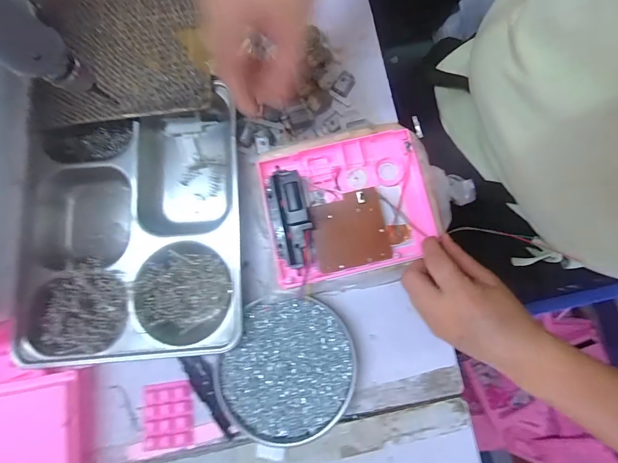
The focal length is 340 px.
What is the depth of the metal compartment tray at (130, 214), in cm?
36.3
